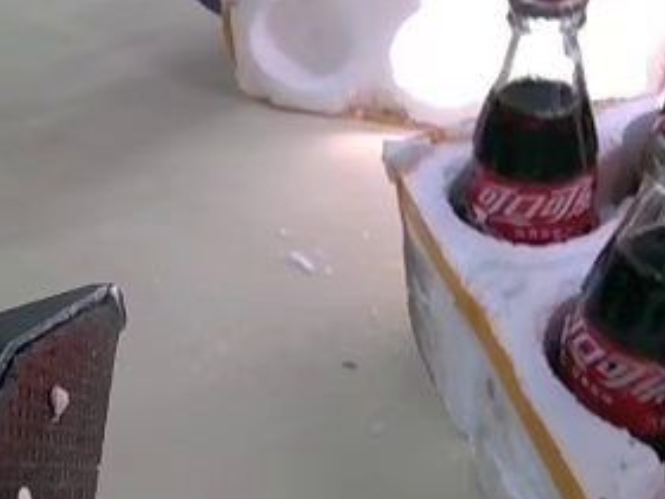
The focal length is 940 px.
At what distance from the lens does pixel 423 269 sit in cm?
36.9

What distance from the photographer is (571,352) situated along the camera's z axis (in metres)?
0.292

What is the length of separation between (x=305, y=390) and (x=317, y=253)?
0.106 meters

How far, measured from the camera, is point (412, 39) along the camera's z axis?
20.99 inches

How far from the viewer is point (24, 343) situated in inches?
3.00

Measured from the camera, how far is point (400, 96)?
21.96 inches

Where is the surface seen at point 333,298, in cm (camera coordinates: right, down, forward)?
(0.0, 2.5, 48.0)

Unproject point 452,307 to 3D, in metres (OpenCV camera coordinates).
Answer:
(0.044, 0.022, 0.347)

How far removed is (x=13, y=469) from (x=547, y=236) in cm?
29.6

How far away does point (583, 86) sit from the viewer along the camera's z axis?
0.335 m

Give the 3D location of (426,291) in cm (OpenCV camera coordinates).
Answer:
(3.7, 1.7, 37.7)

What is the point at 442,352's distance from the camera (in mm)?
380

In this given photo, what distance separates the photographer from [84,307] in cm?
9.0

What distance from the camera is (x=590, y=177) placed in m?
0.344
